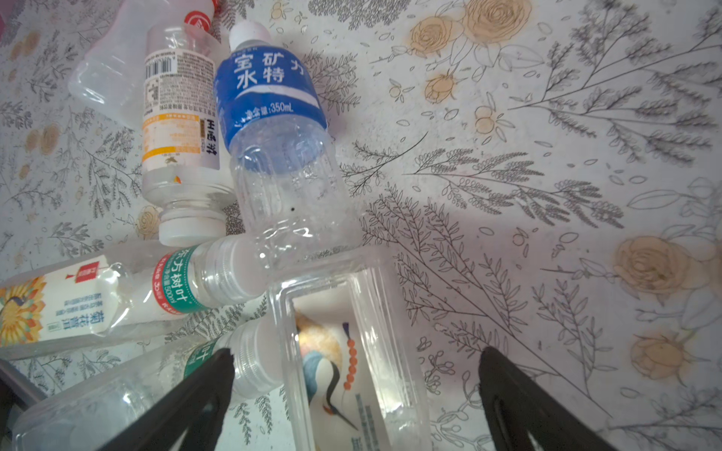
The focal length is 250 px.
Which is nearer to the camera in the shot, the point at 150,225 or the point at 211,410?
the point at 211,410

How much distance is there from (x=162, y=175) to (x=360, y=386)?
0.527ft

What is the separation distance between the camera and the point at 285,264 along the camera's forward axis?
4.64 inches

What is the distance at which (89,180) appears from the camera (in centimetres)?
27.7

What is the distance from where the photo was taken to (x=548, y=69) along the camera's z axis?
0.150m

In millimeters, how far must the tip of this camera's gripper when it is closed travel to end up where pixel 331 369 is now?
12

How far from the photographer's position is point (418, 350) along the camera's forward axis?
0.149 metres

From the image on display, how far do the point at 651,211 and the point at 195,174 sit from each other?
254 mm

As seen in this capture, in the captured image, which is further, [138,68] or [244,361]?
[138,68]

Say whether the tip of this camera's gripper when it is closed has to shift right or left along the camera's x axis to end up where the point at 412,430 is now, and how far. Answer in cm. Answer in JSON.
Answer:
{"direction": "right", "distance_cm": 2.3}

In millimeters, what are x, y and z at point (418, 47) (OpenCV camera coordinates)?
(43, -113, 178)

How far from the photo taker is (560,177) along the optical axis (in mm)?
140

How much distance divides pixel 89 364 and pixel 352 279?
0.981 feet

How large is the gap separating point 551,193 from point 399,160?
0.288 feet

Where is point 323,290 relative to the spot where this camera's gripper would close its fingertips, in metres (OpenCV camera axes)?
(-0.013, -0.023, 0.011)

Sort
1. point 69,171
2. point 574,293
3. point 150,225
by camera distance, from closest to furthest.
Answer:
point 574,293 → point 150,225 → point 69,171

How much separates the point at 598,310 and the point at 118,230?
378 millimetres

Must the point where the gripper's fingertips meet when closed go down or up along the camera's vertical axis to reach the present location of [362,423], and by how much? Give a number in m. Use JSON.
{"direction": "down", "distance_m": 0.022}

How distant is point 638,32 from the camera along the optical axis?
139 mm

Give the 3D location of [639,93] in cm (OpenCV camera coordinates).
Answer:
(15.0, -6.2, 13.4)

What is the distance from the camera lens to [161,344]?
210mm

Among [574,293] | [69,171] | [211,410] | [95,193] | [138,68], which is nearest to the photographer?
[211,410]

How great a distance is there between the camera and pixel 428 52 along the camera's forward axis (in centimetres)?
17.5

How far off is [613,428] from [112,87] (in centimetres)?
36.8

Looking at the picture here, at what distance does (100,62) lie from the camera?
190 mm

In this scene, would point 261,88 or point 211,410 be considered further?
point 261,88

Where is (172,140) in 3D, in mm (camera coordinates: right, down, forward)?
(-117, -47, 162)
